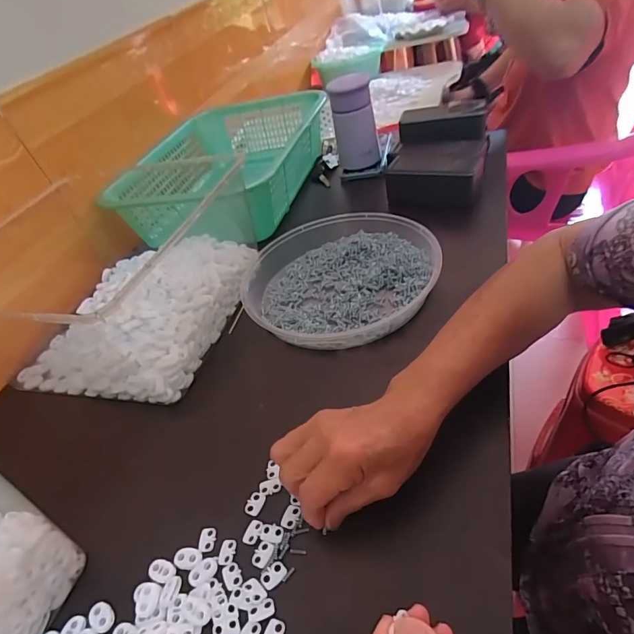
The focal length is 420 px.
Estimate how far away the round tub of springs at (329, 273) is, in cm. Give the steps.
Endpoints: (244, 280), (437, 280)
Physical size: about 23.3 cm
Size in pixels = 437 - 244 = 193 px
Distance = focal length * physical size / size in pixels = 420 * 23.3 / 193 = 50.7 cm
